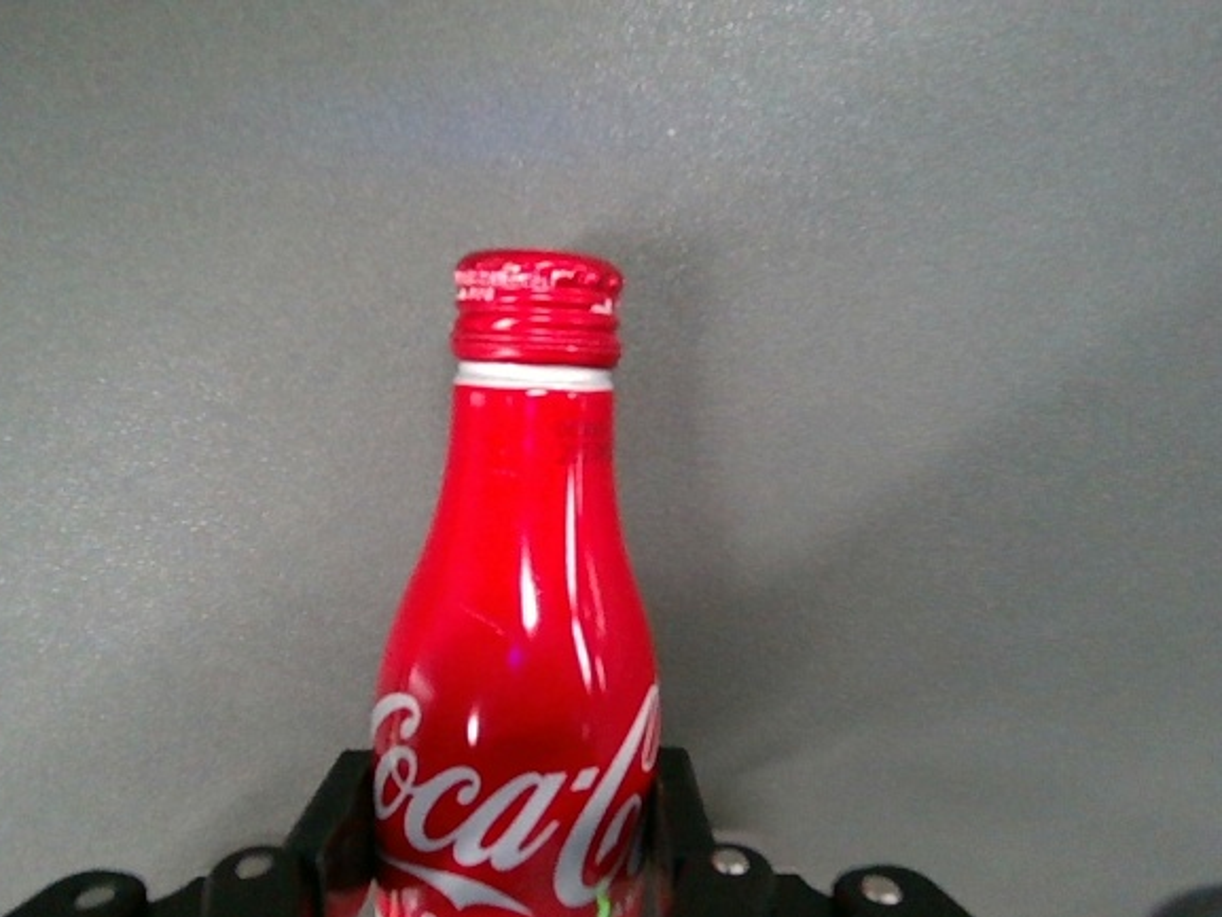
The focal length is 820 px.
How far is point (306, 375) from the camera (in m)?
0.164
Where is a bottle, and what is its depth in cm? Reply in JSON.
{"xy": [513, 725], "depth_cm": 12.2}
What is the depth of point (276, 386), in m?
0.165
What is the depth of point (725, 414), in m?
0.163
